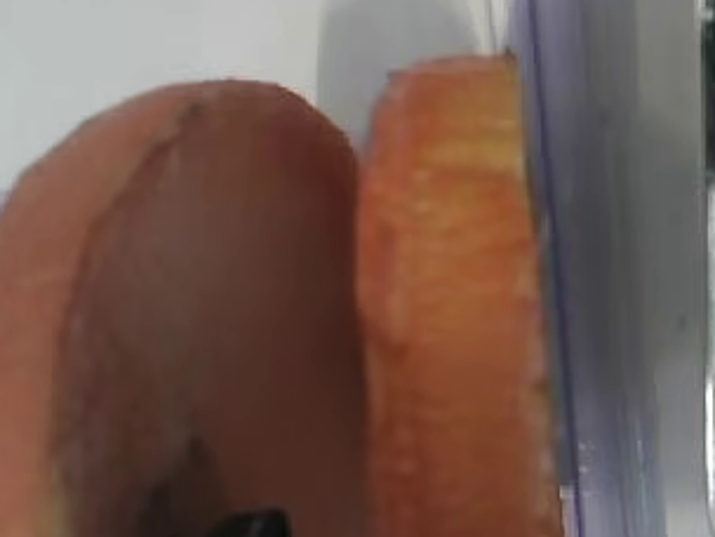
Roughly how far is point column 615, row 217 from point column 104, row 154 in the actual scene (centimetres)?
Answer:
8.6
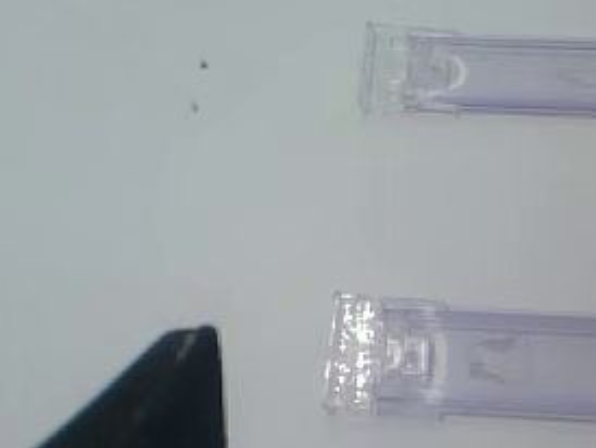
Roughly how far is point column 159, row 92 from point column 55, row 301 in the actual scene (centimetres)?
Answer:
8.9
